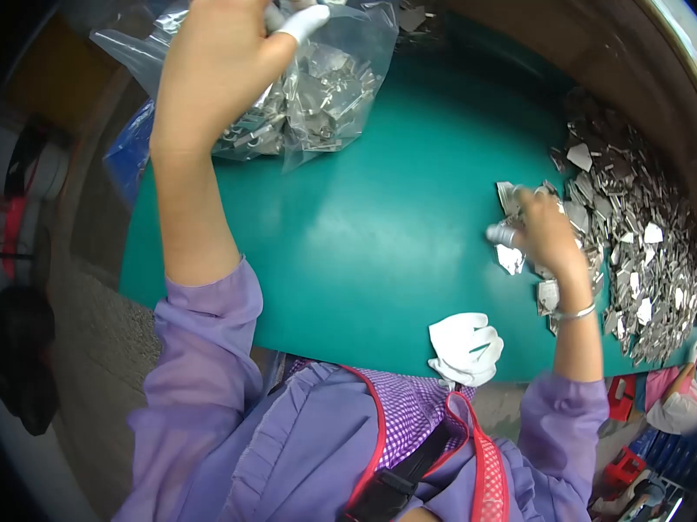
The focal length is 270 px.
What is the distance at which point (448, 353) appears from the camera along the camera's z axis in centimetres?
30.9

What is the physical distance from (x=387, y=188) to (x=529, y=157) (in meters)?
0.260

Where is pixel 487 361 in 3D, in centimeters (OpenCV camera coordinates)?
(18.7, 13.8, 31.2)

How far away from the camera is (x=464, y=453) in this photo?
0.557ft

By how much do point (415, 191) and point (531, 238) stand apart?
0.158m

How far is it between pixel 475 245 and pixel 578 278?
0.155 meters

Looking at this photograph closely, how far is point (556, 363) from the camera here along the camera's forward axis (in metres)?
0.239

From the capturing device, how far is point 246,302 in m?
0.249

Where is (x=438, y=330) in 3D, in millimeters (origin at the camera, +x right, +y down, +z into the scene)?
(112, 87, 314)

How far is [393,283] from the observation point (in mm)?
326

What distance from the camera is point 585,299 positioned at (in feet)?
0.647

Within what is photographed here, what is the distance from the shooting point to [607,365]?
34.7cm

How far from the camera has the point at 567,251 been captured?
205 millimetres

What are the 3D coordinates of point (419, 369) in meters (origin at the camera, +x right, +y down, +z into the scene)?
(0.091, 0.143, 0.321)

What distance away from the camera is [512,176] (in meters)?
0.340
